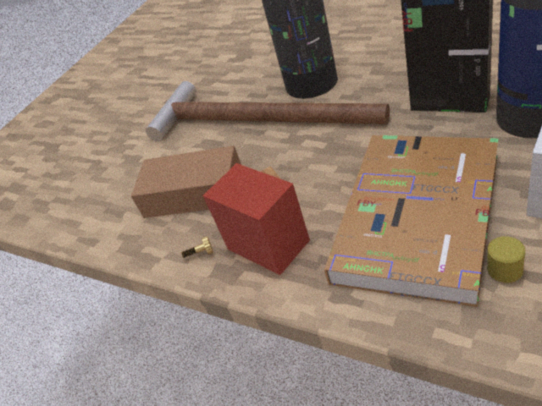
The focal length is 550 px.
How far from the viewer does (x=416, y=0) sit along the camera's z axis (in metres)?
0.579

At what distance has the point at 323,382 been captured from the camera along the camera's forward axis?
3.771ft

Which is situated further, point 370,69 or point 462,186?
point 370,69

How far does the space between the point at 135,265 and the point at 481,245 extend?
0.361 metres

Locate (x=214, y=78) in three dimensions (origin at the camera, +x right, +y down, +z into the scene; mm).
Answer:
(-89, -197, 863)

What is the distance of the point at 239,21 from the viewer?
3.236ft

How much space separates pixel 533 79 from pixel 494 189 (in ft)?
0.377

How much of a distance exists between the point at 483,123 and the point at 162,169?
380 mm

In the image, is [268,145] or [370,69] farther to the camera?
[370,69]

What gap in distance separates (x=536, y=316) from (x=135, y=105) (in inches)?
25.47

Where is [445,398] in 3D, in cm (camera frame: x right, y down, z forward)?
(33.9, 38.0, 106.5)

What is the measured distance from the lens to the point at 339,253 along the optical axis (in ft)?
1.704

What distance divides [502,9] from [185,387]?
3.295 ft

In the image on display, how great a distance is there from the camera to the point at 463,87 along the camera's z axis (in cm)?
63.2

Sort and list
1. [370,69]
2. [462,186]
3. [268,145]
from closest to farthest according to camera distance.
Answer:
1. [462,186]
2. [268,145]
3. [370,69]

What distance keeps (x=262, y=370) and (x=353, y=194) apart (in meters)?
0.746

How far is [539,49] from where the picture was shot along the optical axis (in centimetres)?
52.5

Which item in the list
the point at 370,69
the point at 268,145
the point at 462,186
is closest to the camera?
the point at 462,186

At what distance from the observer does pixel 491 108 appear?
2.129 feet

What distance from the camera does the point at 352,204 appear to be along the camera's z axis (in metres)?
0.560

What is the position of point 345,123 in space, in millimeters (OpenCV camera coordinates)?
(95, -101, 697)

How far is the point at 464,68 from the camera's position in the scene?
614mm
